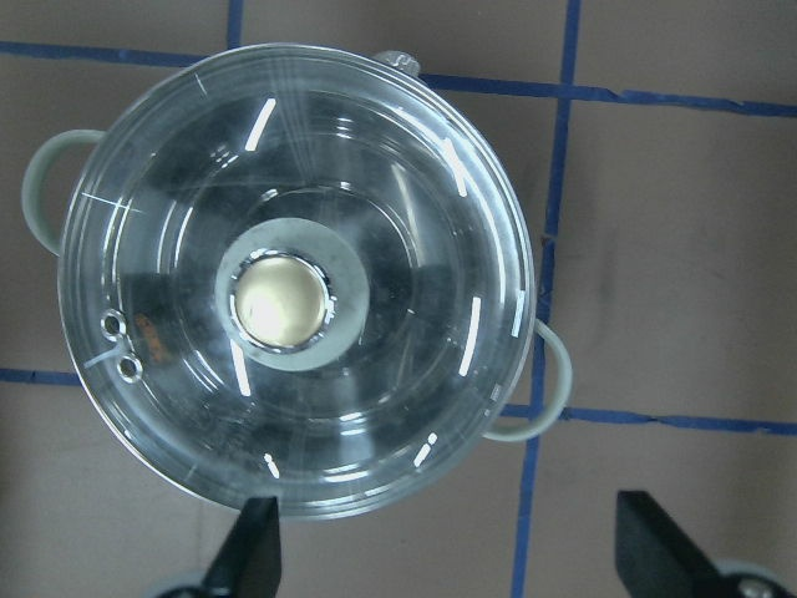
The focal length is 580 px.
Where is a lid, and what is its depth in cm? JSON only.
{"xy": [297, 293], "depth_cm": 23.5}
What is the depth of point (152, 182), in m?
0.309
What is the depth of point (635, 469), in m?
0.446
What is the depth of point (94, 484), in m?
0.439
